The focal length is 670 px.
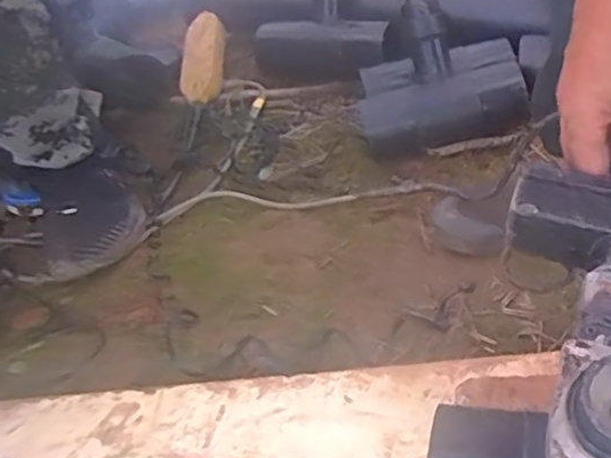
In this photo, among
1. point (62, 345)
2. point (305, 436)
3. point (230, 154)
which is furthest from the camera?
point (230, 154)

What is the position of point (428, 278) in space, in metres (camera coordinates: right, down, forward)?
(0.145, 0.058, 0.777)

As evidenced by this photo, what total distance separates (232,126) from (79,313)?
36.0cm

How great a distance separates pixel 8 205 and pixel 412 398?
25.50 inches

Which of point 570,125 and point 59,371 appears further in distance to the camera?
point 59,371

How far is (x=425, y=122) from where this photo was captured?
88.2 cm

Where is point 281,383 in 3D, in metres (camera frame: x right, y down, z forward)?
(-0.020, 0.155, 0.698)

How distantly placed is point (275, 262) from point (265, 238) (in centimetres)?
4.8

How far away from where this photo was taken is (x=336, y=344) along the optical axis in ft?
2.446

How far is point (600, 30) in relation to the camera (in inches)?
14.87

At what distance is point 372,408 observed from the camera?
0.657 metres

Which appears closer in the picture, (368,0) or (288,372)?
(288,372)

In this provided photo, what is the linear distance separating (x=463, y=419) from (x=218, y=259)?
0.446 metres

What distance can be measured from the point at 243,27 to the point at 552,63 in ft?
2.261

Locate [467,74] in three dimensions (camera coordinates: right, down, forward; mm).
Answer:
(223, -214, 907)

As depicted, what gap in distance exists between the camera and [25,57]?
0.735 metres

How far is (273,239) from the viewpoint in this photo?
86.5 centimetres

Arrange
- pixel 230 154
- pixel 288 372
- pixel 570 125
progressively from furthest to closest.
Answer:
1. pixel 230 154
2. pixel 288 372
3. pixel 570 125

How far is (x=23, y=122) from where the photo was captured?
2.635 feet

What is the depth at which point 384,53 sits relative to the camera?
98.6cm

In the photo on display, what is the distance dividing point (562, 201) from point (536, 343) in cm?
32.9

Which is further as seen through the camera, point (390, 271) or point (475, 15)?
point (475, 15)

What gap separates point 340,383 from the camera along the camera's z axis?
68.2 cm
